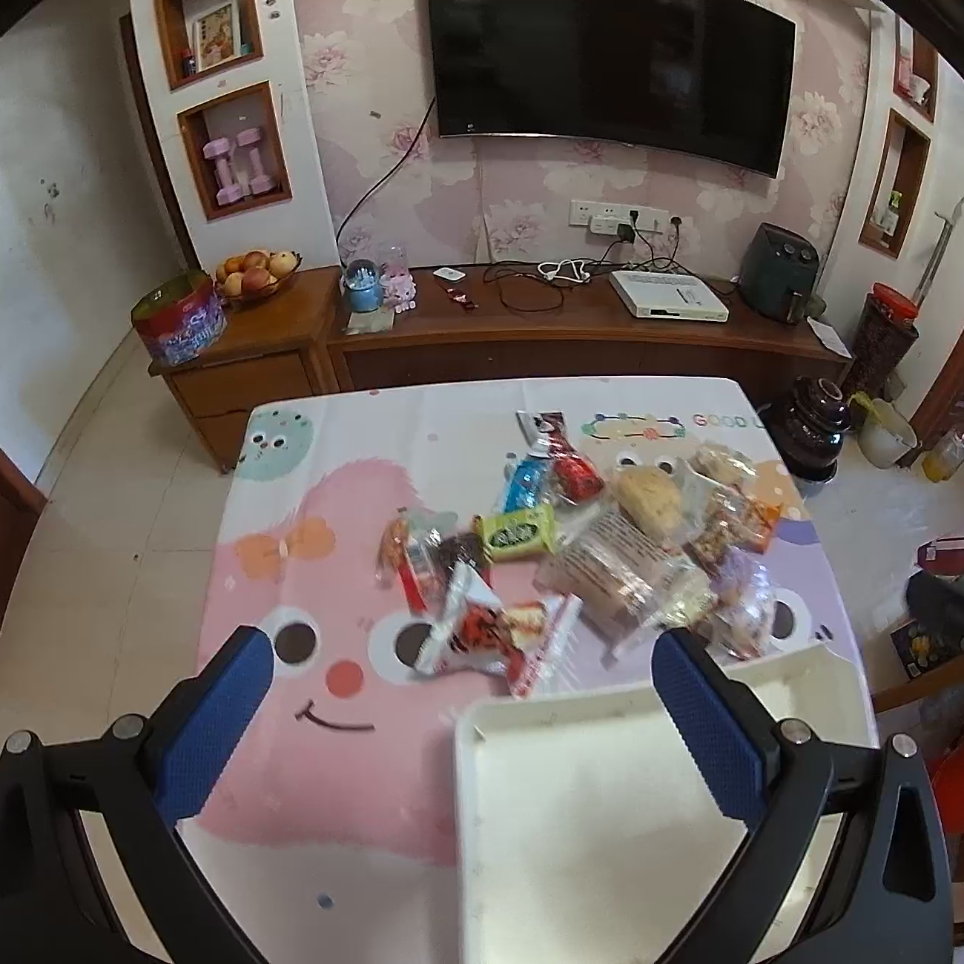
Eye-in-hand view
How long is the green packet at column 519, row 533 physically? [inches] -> roughly 2.6 in
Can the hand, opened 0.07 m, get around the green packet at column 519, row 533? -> yes
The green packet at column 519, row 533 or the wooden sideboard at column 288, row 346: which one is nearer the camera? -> the green packet
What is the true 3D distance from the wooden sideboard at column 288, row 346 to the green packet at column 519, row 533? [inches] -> roughly 33.4 in
